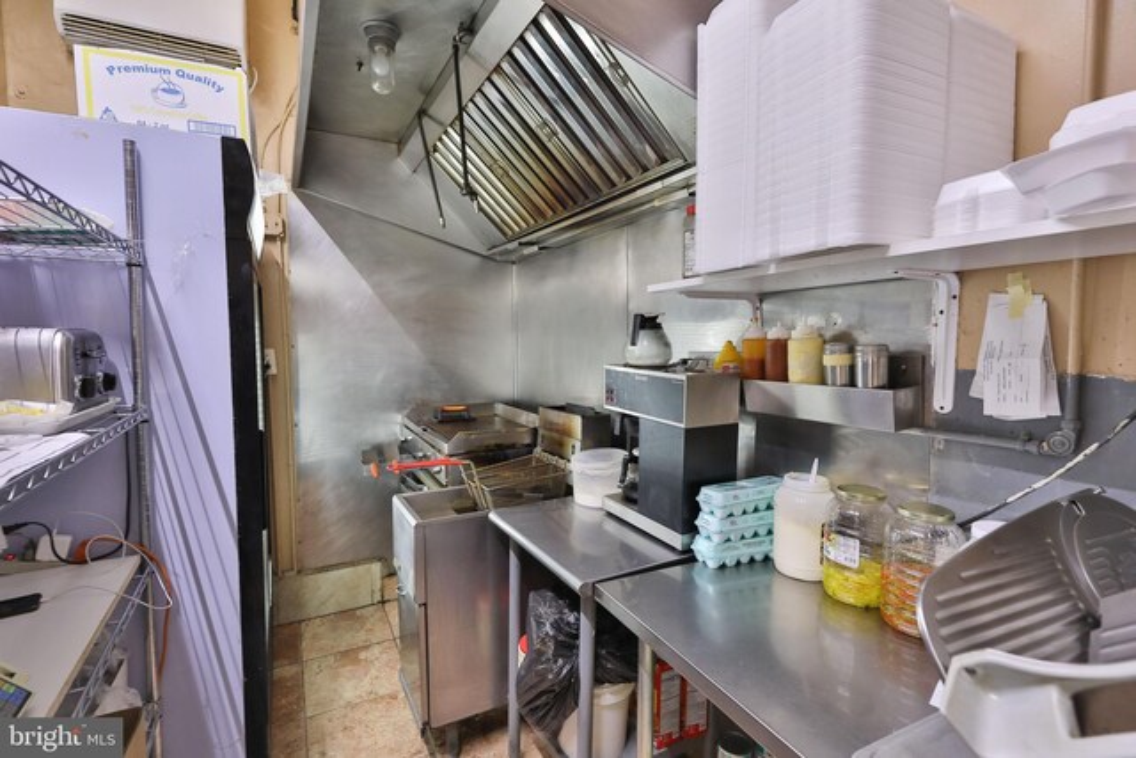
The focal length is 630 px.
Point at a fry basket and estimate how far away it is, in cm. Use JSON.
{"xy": [504, 478], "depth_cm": 206.2}
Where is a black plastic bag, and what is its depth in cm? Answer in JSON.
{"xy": [563, 659], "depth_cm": 162.4}
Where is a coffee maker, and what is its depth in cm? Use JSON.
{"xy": [675, 444], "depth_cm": 150.8}
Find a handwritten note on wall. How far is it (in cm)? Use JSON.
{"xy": [1016, 361], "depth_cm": 118.6}
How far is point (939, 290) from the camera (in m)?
1.30
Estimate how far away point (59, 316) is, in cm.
142.8
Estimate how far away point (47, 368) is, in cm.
122.2
